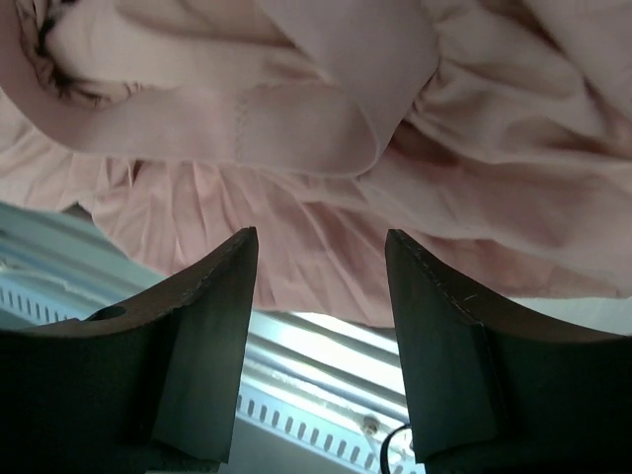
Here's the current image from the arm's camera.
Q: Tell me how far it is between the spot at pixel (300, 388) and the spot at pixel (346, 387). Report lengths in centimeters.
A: ~3.5 cm
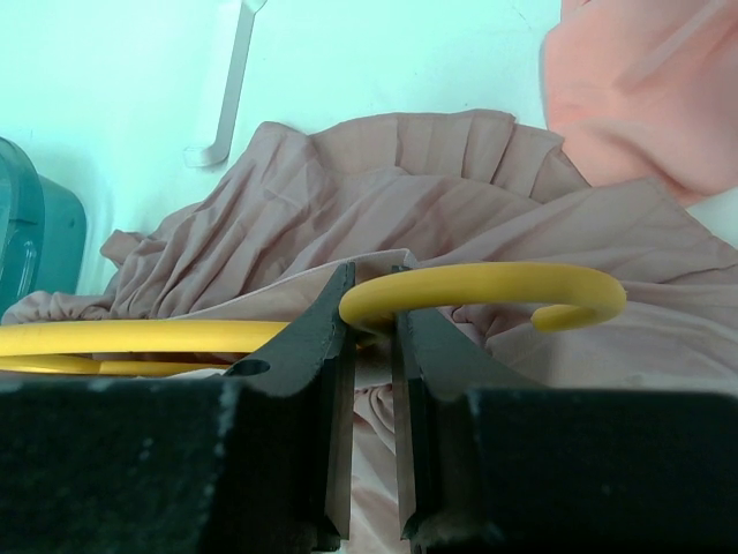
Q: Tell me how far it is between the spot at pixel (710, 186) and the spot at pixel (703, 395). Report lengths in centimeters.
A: ~31.9 cm
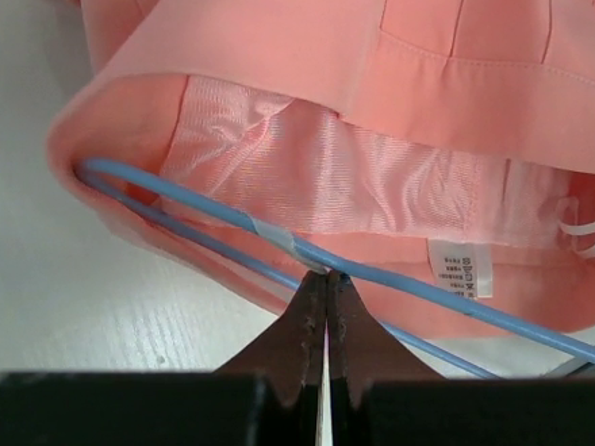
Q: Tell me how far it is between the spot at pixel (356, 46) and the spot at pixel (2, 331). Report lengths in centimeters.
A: ~15.4 cm
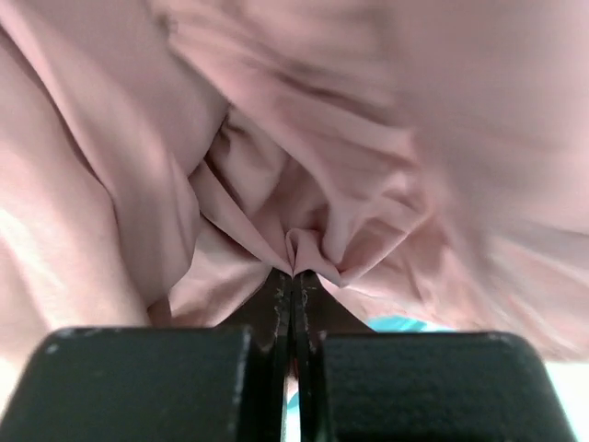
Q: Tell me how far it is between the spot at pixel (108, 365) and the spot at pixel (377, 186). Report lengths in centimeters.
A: ~12.6 cm
